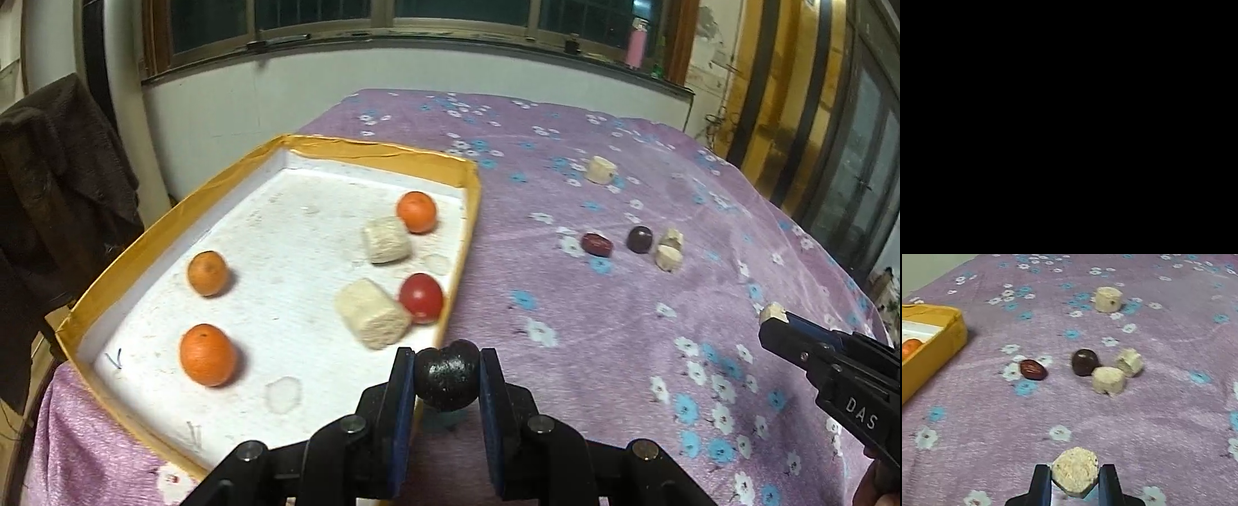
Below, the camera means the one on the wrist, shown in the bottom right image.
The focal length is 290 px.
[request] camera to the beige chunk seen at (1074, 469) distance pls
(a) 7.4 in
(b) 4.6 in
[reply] b
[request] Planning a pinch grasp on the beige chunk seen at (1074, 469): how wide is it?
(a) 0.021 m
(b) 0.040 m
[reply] a
